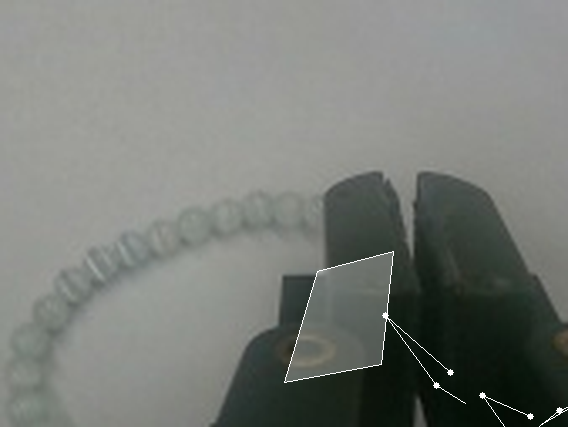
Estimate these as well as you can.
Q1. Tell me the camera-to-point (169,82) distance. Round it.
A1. about 15 cm

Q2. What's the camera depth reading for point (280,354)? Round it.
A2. about 7 cm

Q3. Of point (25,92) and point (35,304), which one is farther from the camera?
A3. point (25,92)

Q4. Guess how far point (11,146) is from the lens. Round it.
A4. about 15 cm

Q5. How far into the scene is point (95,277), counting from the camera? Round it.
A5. about 13 cm

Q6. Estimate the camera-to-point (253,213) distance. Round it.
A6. about 13 cm

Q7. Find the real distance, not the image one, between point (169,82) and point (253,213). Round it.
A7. about 4 cm

